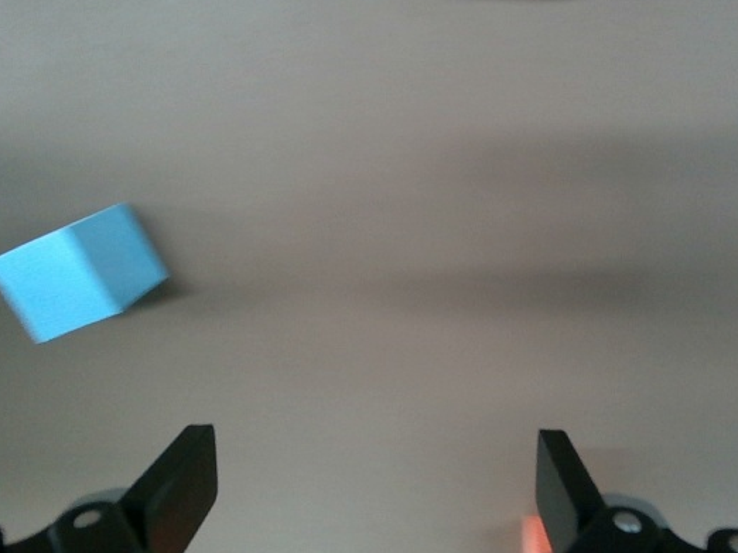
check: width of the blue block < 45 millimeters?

Nope

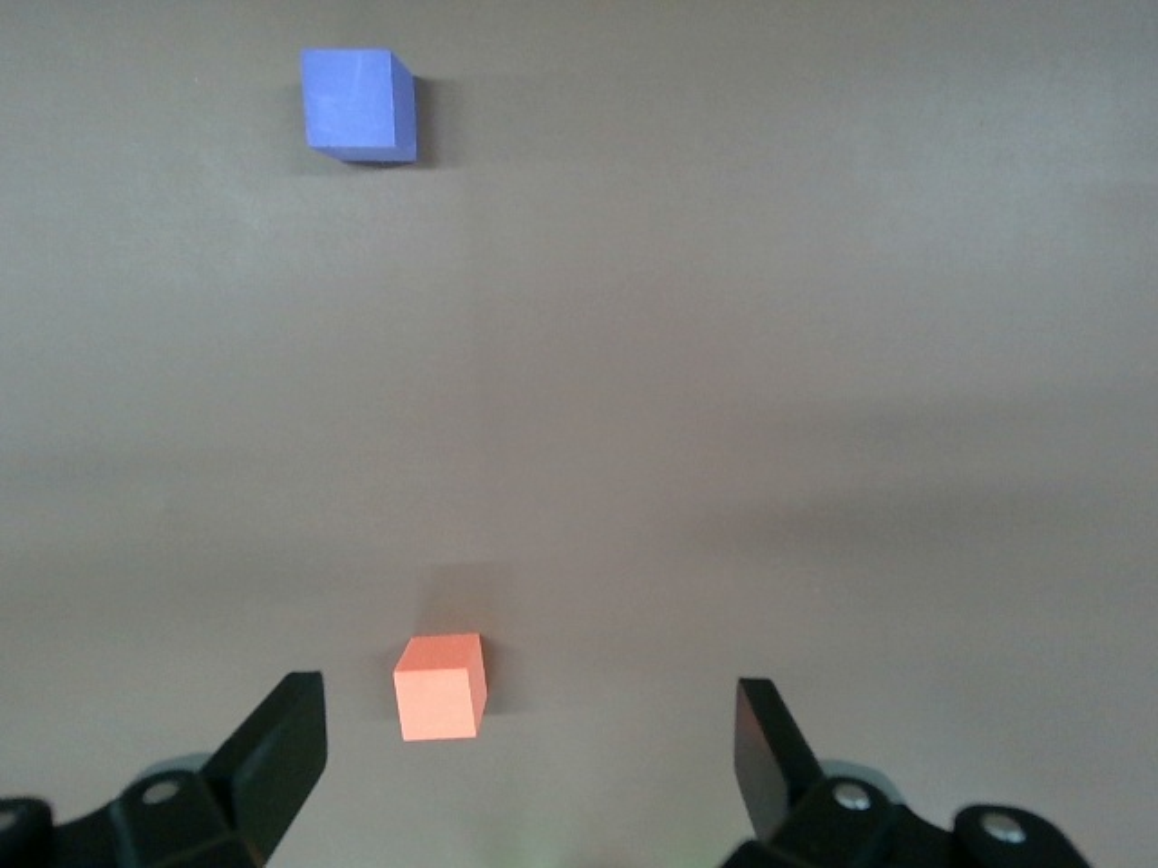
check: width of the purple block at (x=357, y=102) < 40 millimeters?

Nope

